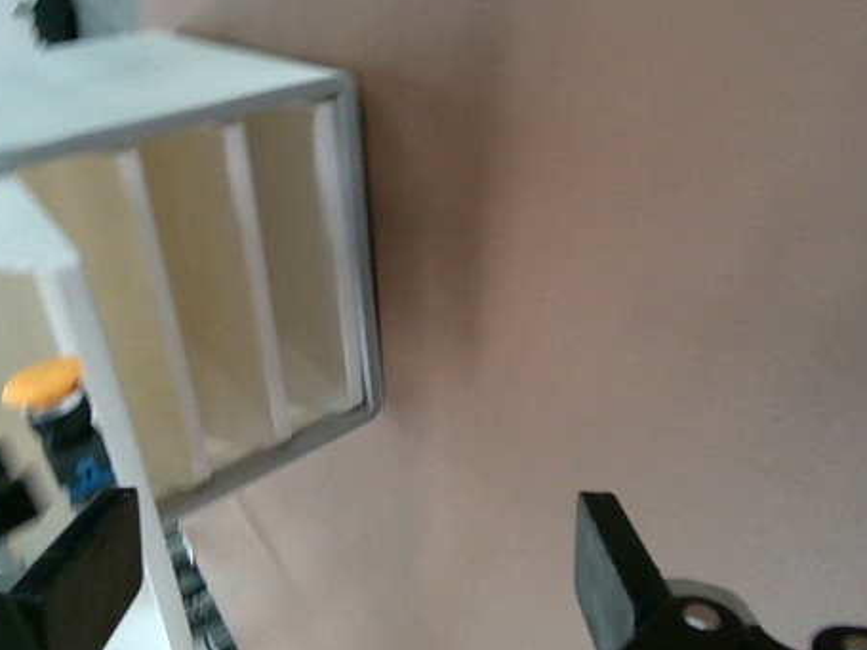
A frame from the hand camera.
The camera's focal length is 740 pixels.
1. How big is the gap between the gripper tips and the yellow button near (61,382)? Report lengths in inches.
8.2 in
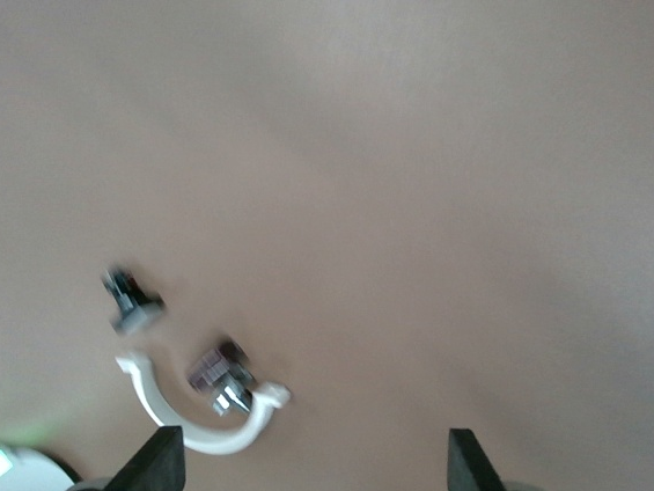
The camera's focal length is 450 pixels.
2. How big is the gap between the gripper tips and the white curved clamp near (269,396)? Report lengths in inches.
11.9 in
